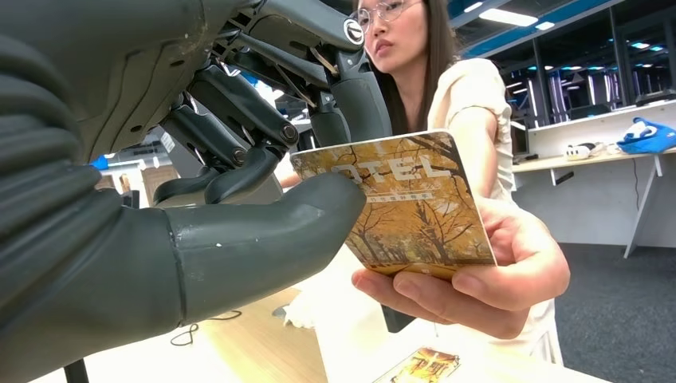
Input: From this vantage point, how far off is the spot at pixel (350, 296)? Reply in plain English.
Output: The camera is 42.3cm from the spot at pixel (350, 296).
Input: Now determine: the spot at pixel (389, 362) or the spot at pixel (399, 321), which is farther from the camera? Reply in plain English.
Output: The spot at pixel (389, 362) is more distant.
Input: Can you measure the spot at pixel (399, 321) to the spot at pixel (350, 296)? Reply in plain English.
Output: Close to 9.5cm.
